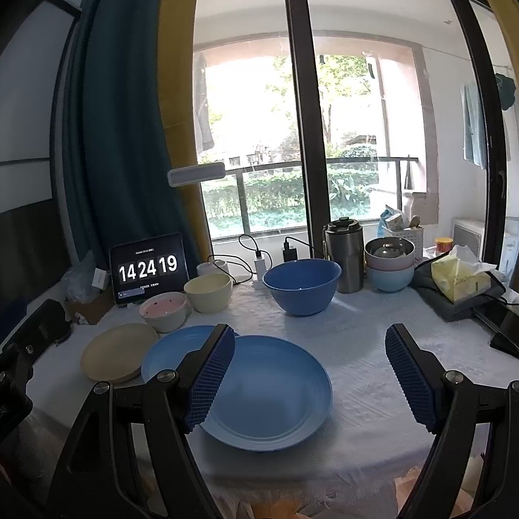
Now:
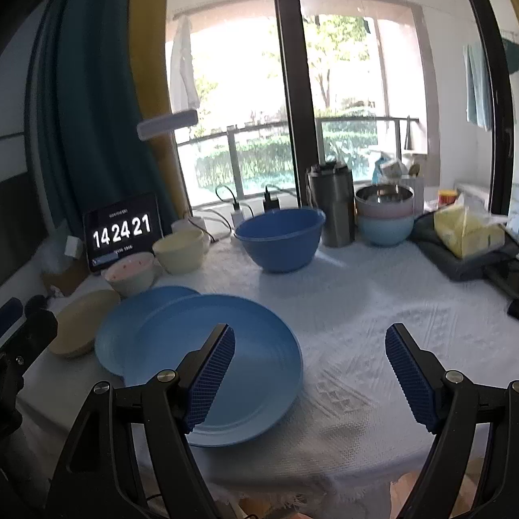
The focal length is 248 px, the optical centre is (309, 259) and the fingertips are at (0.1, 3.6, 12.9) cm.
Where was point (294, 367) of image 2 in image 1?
[325, 392]
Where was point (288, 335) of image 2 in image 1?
[318, 367]
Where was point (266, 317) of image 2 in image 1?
[299, 354]
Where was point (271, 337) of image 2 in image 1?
[304, 368]
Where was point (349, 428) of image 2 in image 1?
[371, 433]
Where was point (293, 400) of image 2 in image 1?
[326, 416]
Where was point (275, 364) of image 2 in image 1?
[309, 389]
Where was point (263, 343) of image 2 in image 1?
[298, 374]
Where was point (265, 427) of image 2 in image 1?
[305, 436]
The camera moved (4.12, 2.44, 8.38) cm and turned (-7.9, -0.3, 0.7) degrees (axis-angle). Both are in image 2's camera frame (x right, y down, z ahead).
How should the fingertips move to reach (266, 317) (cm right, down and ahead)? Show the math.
In image 1: (299, 354)
Lens distortion: small
With the camera's turn undone = (299, 354) rotated by (7.9, 0.3, -0.7) degrees = (302, 317)
Shift in x = 302 - 266 = 36 px
Pixels from centre = 302 - 309 = -7 px
Depth = (focal length × move right - pixels from centre × move ahead) / shift = (248 × 4.12 - (-7) × 8.38) / 36 = (1021.76 - (-58.66)) / 36 = 1080.42 / 36 = 30.0 cm
Right of the camera ≈ -5.4 cm
Down from the camera ≈ 7.3 cm
From the fingertips = (right, down, depth) - fingertips = (-5.4, 7.3, 30.0) - (0.1, 3.6, 12.9) = (-5.5, 3.7, 17.1) cm
Between the fingers? no
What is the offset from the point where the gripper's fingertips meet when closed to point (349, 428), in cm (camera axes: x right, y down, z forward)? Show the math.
In image 1: (371, 433)
Lens distortion: too large to triangulate
Depth ≈ 18.1 cm
Right of the camera ≈ 3.6 cm
Down from the camera ≈ 15.0 cm
From the fingertips = (right, down, depth) - fingertips = (3.6, 15.0, 18.1) - (0.1, 3.6, 12.9) = (3.5, 11.4, 5.2) cm
Between the fingers? no
